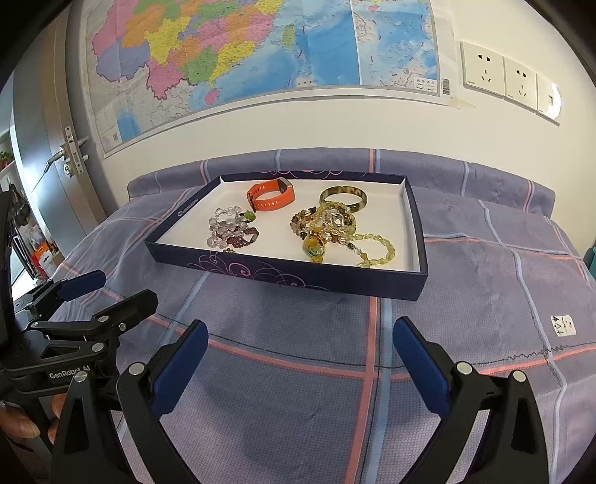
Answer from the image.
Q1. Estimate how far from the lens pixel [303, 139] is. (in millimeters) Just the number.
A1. 365

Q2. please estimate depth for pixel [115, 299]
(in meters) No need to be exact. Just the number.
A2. 0.20

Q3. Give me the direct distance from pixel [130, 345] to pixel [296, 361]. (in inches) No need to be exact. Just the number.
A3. 6

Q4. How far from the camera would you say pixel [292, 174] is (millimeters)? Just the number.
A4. 320

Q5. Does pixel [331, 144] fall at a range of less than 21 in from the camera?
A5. yep

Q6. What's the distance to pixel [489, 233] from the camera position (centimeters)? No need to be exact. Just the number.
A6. 21

